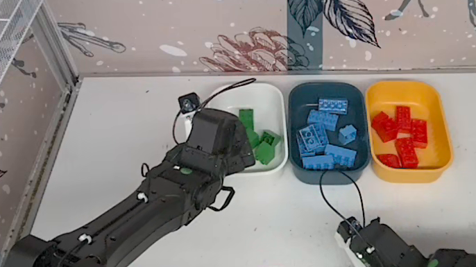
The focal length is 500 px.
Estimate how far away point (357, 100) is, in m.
1.11
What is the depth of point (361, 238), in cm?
73.1
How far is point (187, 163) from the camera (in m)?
0.71
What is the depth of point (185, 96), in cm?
81.3
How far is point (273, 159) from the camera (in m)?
1.07
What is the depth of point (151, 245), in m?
0.58
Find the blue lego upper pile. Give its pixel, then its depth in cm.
(341, 107), 115.1 cm
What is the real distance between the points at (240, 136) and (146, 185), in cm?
25.4
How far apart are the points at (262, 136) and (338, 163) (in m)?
0.17
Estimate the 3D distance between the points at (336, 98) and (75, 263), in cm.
77.0
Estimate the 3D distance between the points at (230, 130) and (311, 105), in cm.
46.0
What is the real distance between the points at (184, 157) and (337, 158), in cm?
42.1
